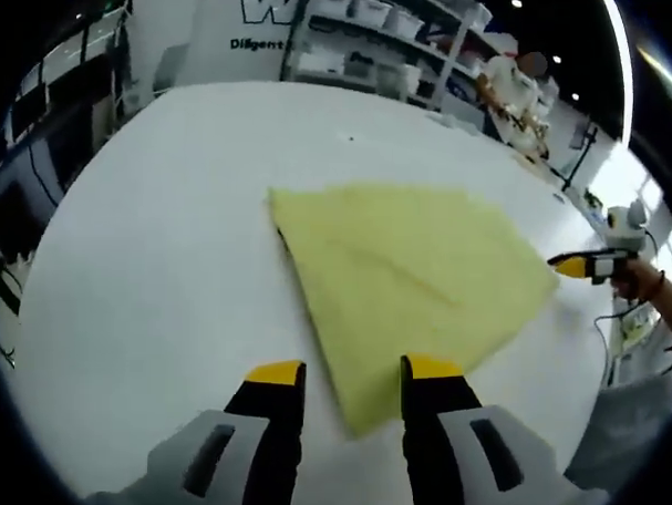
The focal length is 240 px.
Of pixel 350,284 and pixel 300,64, which one is farther from the camera? Answer: Pixel 300,64.
What distance is there between pixel 254,280 and pixel 300,64, in centimetres? A rough figure will do. Answer: ~194 cm.
Compute the norm of the vector from pixel 261,338 to pixel 337,50. In centimetres, please. A rough figure will do. Answer: ~276 cm.
